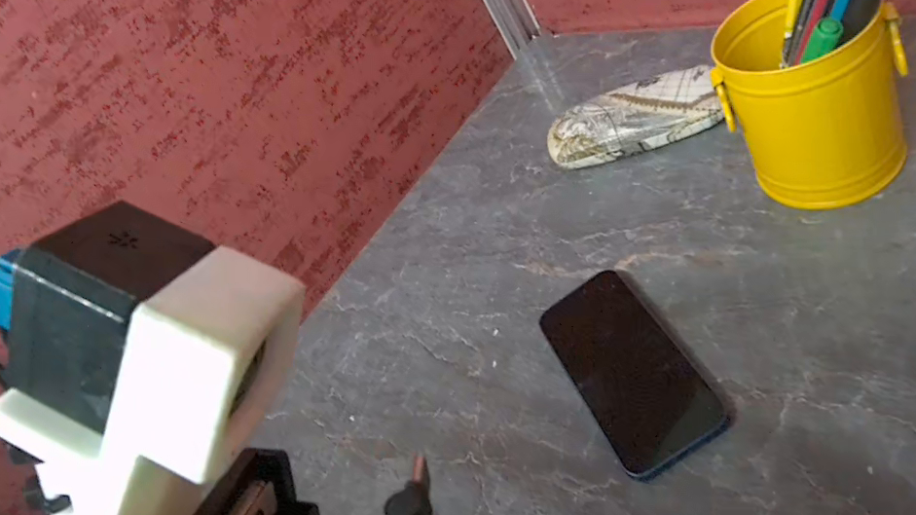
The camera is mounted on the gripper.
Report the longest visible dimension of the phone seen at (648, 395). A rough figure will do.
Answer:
~14 centimeters.
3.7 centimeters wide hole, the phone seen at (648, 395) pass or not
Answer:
No.
